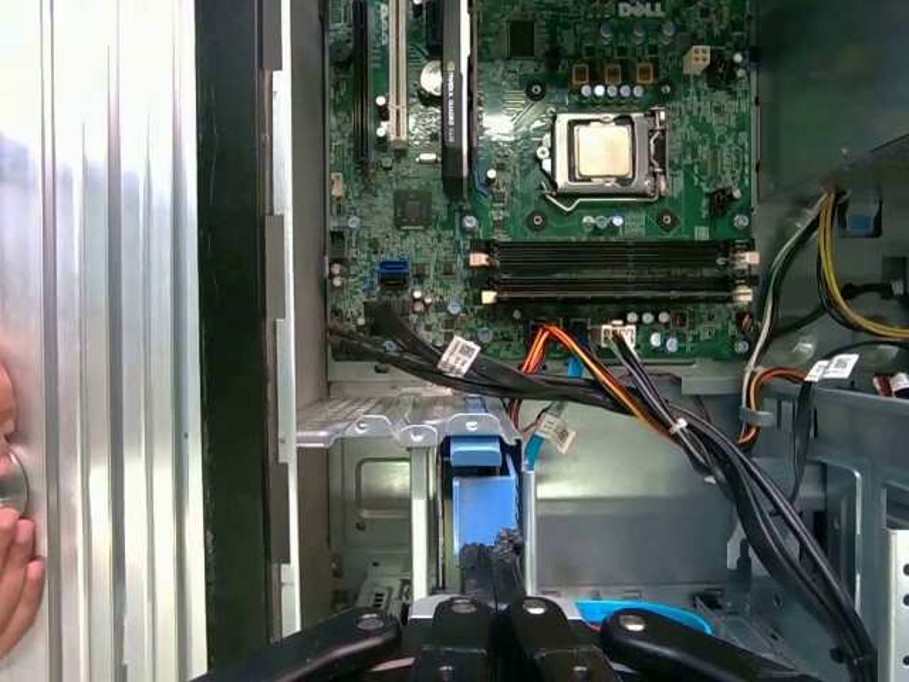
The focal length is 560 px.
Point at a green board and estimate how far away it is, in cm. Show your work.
Location: (575, 31)
Edges: (333, 180), (749, 180)
Size in pixels = 749 - 333 = 416 px
Real size ~ 23.9 cm
Distance from the camera = focal length * real size / size in pixels = 560 * 23.9 / 416 = 32.2 cm
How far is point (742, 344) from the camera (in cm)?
32.2
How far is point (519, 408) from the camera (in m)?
0.29
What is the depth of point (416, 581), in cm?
18.7
